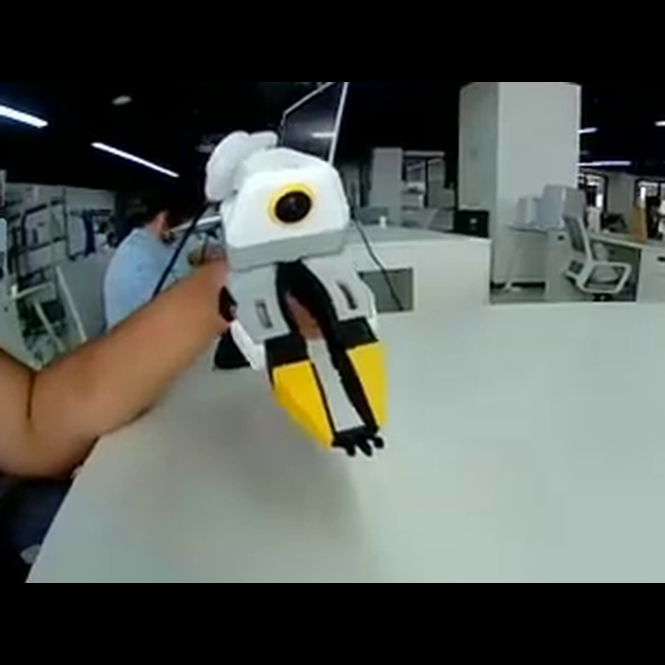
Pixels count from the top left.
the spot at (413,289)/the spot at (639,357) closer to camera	the spot at (639,357)
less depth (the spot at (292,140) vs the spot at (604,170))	the spot at (292,140)
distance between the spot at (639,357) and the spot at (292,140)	31.9 in
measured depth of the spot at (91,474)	12.7 in
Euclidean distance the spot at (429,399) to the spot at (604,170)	253.3 in
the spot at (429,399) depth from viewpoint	15.5 in
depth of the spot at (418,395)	15.9 in
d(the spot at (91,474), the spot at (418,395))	11.3 in
